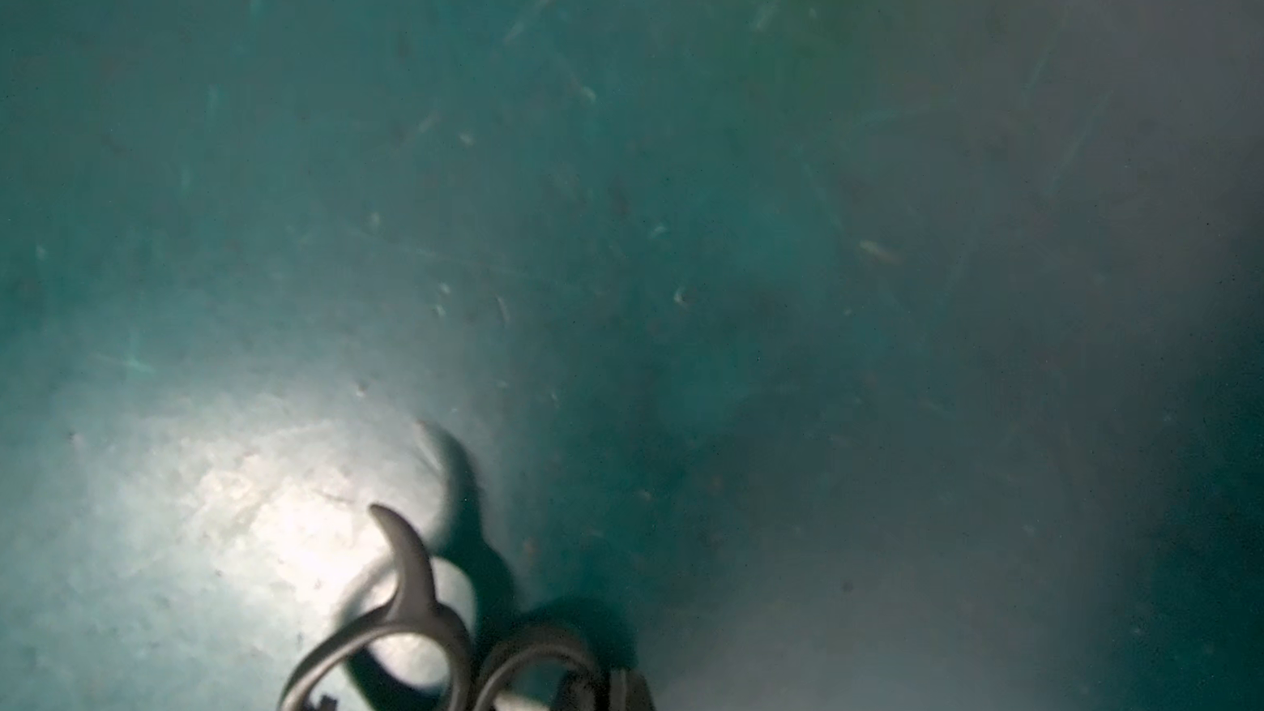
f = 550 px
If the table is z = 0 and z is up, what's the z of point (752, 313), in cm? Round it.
0 centimeters
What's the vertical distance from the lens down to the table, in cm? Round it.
9 centimeters
